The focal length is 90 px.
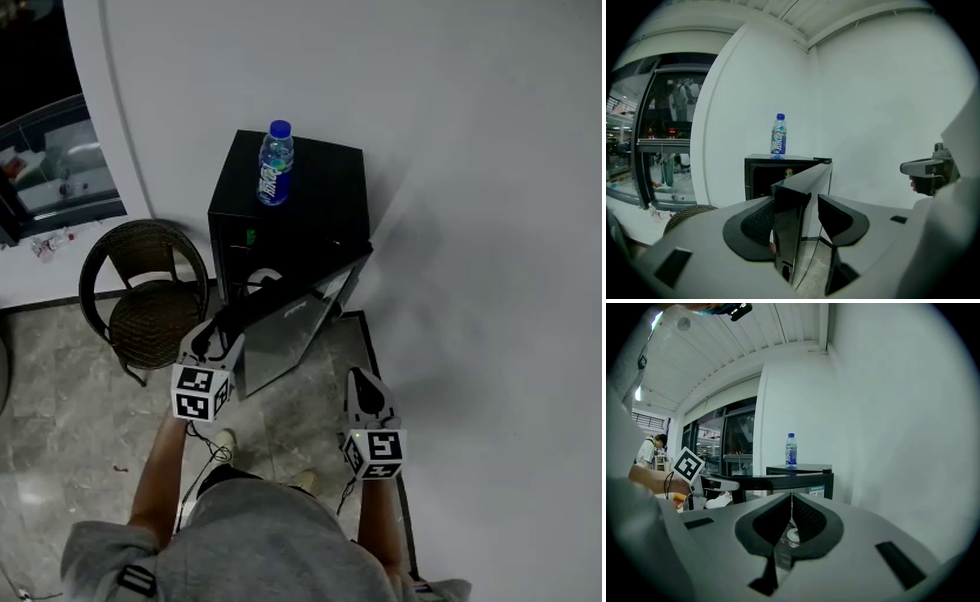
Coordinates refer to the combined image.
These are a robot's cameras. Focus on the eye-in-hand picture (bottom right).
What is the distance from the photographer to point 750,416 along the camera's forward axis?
1337 mm

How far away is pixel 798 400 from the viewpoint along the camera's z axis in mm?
897

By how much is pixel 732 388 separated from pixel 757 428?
1.44m

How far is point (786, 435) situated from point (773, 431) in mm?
154

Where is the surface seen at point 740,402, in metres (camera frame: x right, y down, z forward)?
(-0.978, -0.871, 1.341)

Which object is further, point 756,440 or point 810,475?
point 756,440

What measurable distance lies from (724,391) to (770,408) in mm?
1583

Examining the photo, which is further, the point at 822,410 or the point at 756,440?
the point at 756,440

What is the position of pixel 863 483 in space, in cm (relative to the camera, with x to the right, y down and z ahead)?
(56.4, 26.9, 57.2)

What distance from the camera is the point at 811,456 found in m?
0.83

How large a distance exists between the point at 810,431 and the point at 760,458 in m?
0.61

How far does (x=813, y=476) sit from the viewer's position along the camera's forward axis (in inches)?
12.39

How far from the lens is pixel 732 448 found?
4.504ft

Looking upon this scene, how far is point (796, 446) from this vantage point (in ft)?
1.74

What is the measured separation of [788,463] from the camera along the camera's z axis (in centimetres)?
51.6

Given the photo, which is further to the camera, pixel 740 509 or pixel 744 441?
pixel 744 441

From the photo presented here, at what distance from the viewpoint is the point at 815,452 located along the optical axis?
0.82m

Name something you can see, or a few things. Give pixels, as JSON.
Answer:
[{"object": "fridge", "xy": [811, 473]}]
